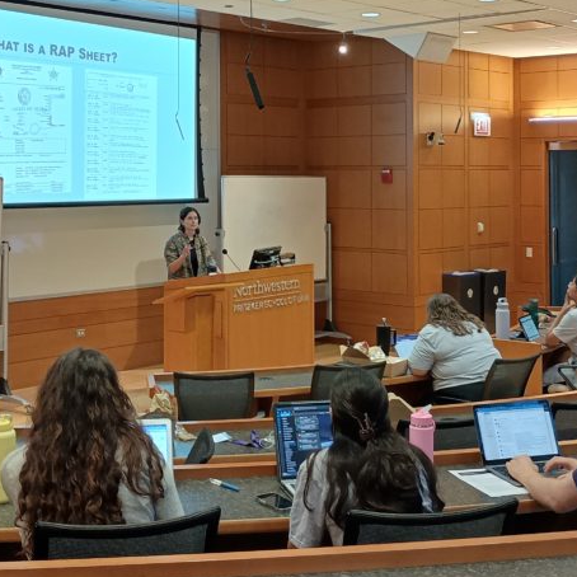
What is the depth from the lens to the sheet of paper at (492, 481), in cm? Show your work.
Opposite edges: (449, 472), (526, 494)
Actual span across the view: about 26.3 cm
Span in the image = sqrt((526 - 449)^2 + (494 - 472)^2) = 80 px
Focal length: about 970 px
Depth = focal length * actual span / span in the image = 970 * 26.3 / 80 = 318.9 cm
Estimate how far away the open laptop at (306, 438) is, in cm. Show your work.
Opposite edges: (293, 401), (293, 479)
Actual span across the view: about 26.5 cm
Span in the image = 479 - 401 = 78 px
Depth = focal length * actual span / span in the image = 970 * 26.5 / 78 = 329.6 cm
